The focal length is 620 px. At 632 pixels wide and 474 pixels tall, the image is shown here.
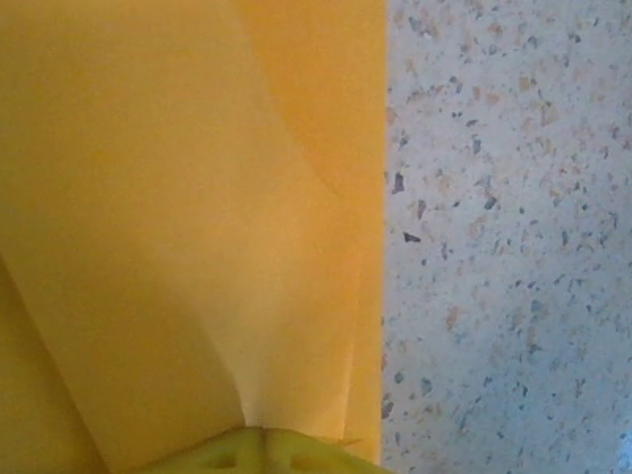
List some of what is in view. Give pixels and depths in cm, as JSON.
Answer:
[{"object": "speckled table", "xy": [571, 256], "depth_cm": 13.8}, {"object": "orange-yellow sheet", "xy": [144, 146], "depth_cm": 7.1}]

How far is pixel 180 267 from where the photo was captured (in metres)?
0.076

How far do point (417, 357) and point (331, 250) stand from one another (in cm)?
3.3

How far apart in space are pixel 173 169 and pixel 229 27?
2.0cm

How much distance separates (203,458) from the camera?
78mm

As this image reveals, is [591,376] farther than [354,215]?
Yes

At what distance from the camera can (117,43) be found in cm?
6.7

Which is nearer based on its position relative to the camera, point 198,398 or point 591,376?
point 198,398

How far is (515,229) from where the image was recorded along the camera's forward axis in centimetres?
12.5

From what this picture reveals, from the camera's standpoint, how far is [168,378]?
0.078m

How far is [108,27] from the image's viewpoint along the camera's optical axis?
2.60 inches

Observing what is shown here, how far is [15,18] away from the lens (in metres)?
0.060

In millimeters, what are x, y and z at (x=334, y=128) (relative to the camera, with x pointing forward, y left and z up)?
(90, -2, 16)

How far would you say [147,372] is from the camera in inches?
3.01

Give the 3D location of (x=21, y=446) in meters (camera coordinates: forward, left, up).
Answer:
(0.070, 0.035, -0.025)

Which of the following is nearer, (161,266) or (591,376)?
(161,266)

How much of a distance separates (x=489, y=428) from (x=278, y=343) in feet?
0.206
